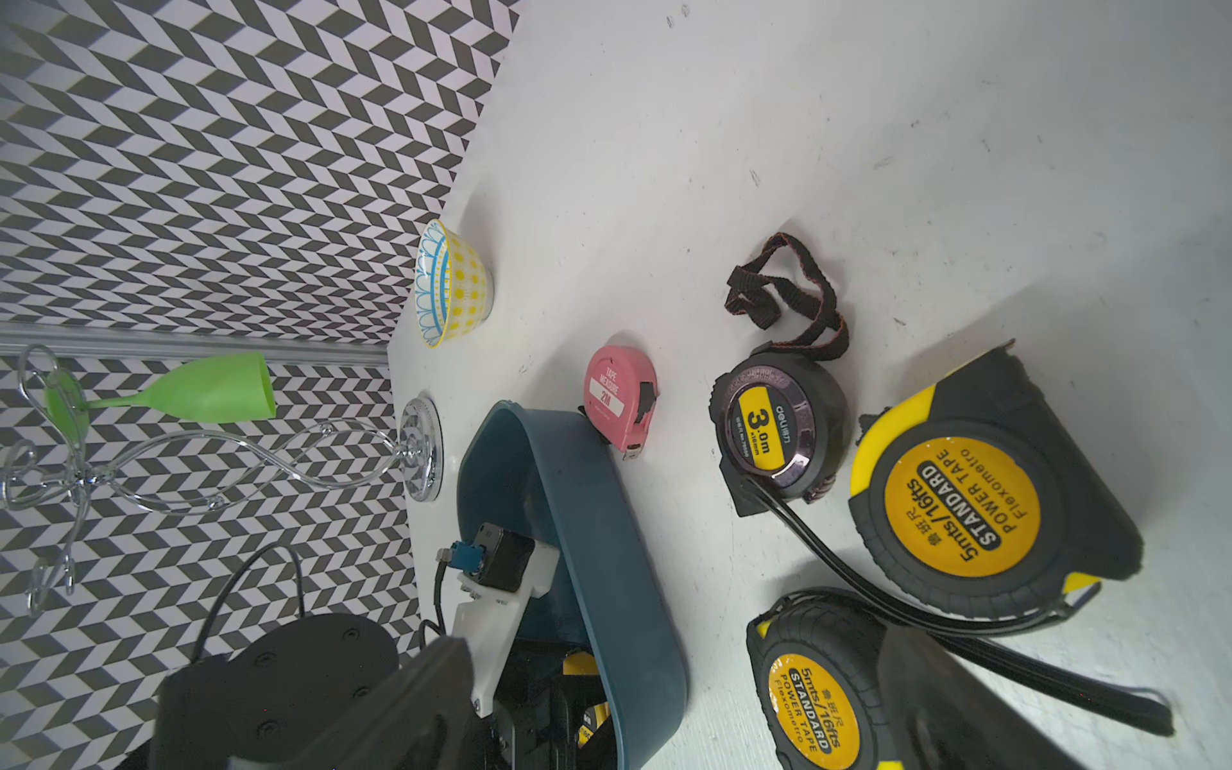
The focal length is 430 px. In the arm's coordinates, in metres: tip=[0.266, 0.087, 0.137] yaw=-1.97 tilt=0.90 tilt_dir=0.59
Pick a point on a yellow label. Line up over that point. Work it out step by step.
Yellow label: pixel (778, 428)
Spot straight below the gripper: (871, 526)
Gap right in the picture ≈ -0.023 m
Gap up in the picture ≈ 0.038 m
Picture right, in the arm's axes = (cos(yaw), sin(yaw)) = (cos(-1.97), sin(-1.97)) = (-0.389, -0.921)
Picture up, in the arm's axes = (-sin(yaw), cos(yaw)) = (0.921, -0.389)
Move = gap right × picture right + gap up × picture up = -0.023 × (-0.389, -0.921) + 0.038 × (0.921, -0.389) = (0.044, 0.006) m
Target = tip + move = (0.266, 0.087) + (0.044, 0.006) = (0.310, 0.093) m
Length of the move = √(0.044² + 0.006²) = 0.044 m
Lined up before the move (within 0.02 m)? 0.044 ≥ 0.02, so no
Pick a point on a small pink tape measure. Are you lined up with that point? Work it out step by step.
Small pink tape measure: pixel (620, 399)
Spot straight below the gripper: (871, 526)
Gap right in the picture ≈ -0.139 m
Gap up in the picture ≈ 0.047 m
Picture right, in the arm's axes = (cos(yaw), sin(yaw)) = (cos(-1.97), sin(-1.97)) = (-0.389, -0.921)
Picture up, in the arm's axes = (-sin(yaw), cos(yaw)) = (0.921, -0.389)
Move = gap right × picture right + gap up × picture up = -0.139 × (-0.389, -0.921) + 0.047 × (0.921, -0.389) = (0.097, 0.110) m
Target = tip + move = (0.266, 0.087) + (0.097, 0.110) = (0.363, 0.197) m
Length of the move = √(0.097² + 0.110²) = 0.147 m
Lined up (within 0.02 m)? 0.147 ≥ 0.02, so no
